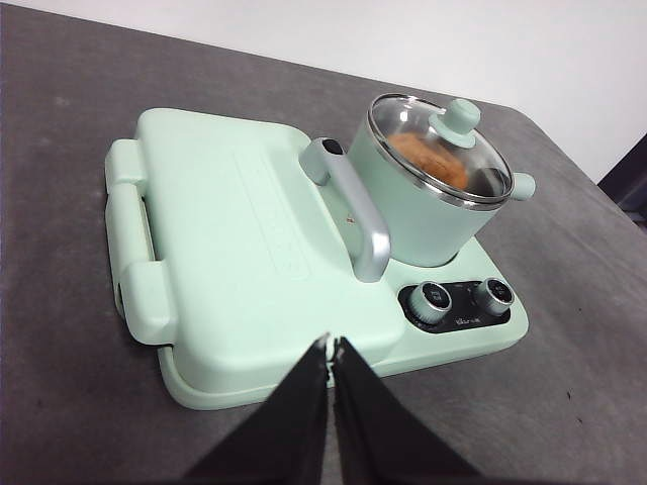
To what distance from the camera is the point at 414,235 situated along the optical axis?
0.415 m

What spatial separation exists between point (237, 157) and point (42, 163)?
18.2 cm

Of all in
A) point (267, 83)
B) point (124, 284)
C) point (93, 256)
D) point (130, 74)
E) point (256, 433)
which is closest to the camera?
point (256, 433)

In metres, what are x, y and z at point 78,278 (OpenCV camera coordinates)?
(-0.195, 0.027, 0.357)

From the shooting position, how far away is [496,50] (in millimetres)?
929

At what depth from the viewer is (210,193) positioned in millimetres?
350

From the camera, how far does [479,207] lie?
15.51 inches

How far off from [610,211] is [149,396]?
893mm

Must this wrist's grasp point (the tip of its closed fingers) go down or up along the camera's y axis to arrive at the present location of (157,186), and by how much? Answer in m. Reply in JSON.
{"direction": "up", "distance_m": 0.072}

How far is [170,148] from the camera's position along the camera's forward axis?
0.367 metres

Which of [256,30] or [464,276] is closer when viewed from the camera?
[464,276]

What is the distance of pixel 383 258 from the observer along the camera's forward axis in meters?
0.340

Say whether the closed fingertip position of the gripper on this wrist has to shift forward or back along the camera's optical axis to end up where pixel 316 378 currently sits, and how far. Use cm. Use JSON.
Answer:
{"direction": "back", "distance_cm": 2.6}

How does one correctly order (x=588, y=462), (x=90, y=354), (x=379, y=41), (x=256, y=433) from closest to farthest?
(x=256, y=433)
(x=90, y=354)
(x=588, y=462)
(x=379, y=41)

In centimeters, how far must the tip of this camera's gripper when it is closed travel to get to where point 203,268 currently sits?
19.6

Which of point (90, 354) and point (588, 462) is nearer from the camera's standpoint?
point (90, 354)

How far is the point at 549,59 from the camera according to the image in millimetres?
1005

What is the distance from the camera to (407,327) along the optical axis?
38.1 cm

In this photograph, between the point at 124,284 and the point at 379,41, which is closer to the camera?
the point at 124,284

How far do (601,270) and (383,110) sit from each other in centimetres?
48.4

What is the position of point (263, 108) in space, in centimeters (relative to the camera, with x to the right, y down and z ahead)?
(-9.4, -18.7, 63.8)

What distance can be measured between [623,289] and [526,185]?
1.019 ft

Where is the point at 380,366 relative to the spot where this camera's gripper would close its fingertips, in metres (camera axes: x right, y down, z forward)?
(0.037, 0.063, 0.224)

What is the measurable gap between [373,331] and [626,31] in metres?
1.083

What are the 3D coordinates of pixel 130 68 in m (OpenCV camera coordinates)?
(-0.250, -0.219, 0.578)

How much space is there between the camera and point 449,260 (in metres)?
0.473

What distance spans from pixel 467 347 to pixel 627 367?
11.94 inches
